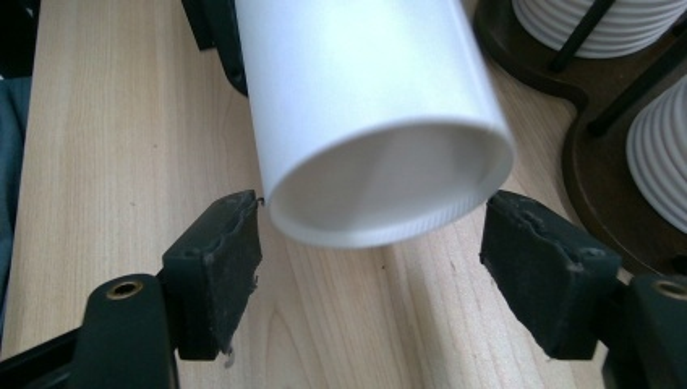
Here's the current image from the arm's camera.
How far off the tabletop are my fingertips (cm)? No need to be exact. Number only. 5
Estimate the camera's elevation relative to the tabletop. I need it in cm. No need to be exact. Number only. 16
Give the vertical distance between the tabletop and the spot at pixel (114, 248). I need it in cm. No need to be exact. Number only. 0
